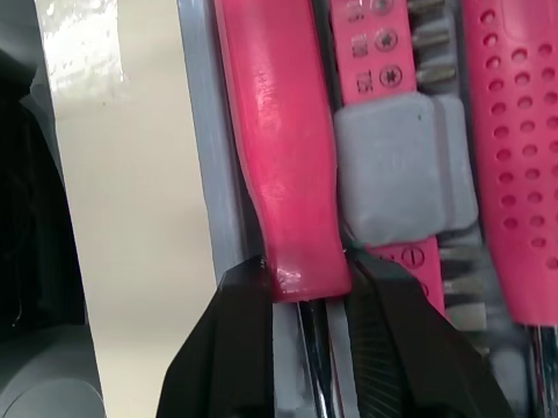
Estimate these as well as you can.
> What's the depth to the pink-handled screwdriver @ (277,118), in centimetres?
It's roughly 9.2 centimetres from the lens.
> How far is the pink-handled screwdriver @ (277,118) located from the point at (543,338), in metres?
Roughly 0.072 metres.
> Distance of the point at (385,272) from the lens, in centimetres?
Looks like 8.4 centimetres.
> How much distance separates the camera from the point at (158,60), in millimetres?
133 millimetres.
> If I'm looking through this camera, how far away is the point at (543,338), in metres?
Around 0.096 metres.
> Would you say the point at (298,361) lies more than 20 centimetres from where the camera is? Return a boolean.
false
